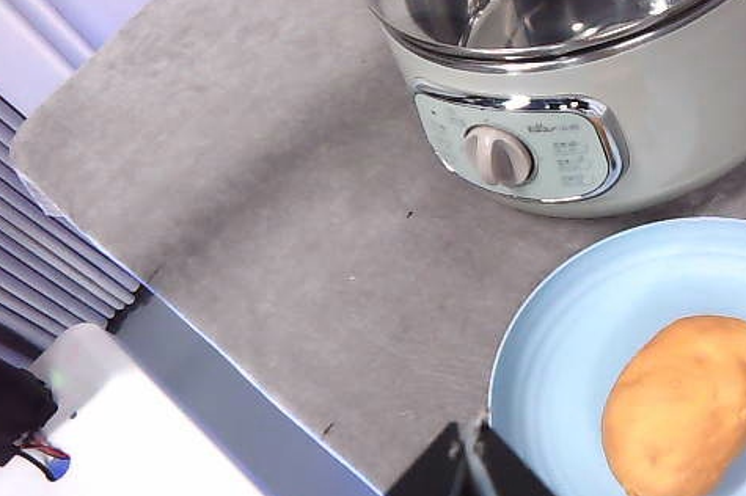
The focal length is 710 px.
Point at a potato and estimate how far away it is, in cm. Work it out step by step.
Pixel: (683, 404)
Opposite edges: (628, 366), (742, 449)
Size in the image = √((742 − 628)² + (449 − 366)²) = 141 px
Actual size ≈ 5.9 cm
Depth = focal length × actual size / size in the image = 710 × 5.9 / 141 = 29.7 cm
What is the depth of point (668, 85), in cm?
33.0
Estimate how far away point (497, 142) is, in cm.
35.9
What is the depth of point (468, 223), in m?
0.469
